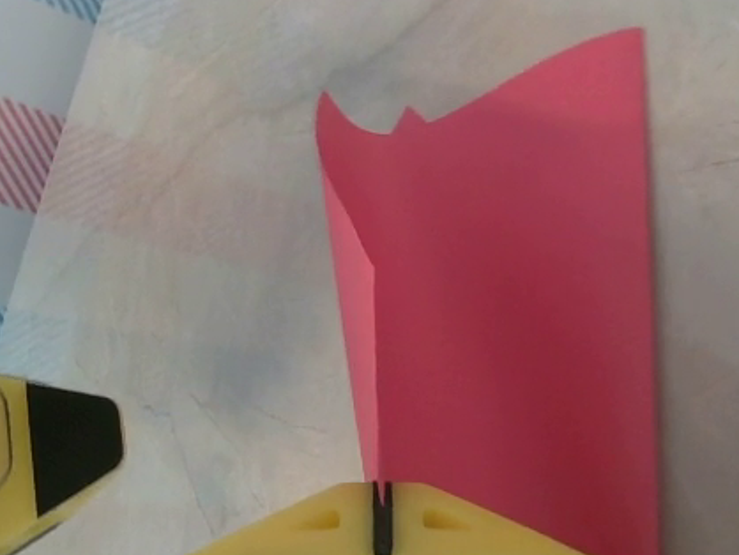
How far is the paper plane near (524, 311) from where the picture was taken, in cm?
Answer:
13.5 centimeters.
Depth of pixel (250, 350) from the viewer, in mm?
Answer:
Roughly 223 millimeters from the viewpoint.
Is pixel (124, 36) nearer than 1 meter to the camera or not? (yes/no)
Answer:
Yes
